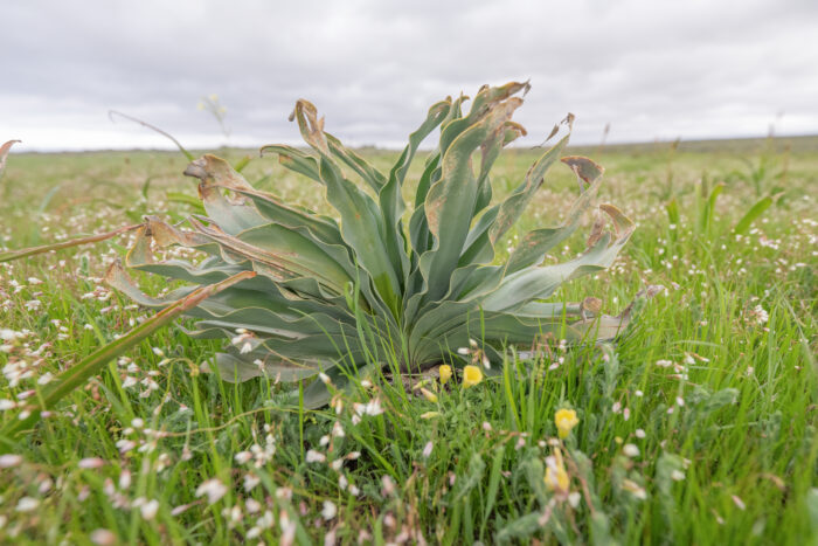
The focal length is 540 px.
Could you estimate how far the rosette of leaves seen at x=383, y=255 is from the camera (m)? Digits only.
0.548

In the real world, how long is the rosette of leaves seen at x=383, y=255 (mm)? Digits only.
520

